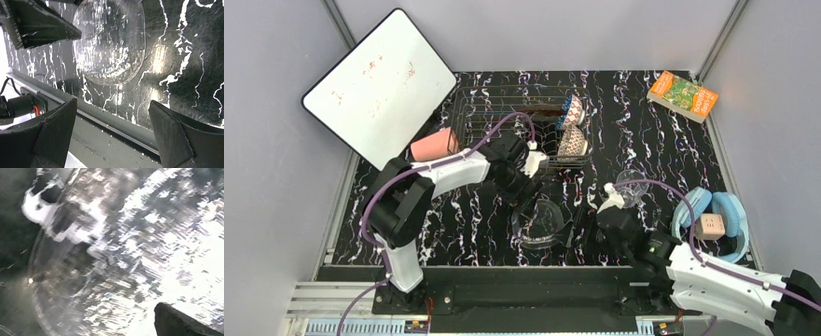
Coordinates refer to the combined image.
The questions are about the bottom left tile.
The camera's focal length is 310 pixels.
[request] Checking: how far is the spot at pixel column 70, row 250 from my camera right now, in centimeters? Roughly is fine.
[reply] 15 cm
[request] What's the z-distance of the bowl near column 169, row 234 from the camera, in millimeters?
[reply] 172 mm
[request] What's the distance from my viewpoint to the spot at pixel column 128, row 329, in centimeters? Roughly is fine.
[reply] 19 cm
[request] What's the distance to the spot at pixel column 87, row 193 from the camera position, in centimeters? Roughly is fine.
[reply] 14 cm
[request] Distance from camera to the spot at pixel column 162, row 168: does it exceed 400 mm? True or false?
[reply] false
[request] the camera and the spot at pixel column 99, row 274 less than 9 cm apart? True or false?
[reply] false
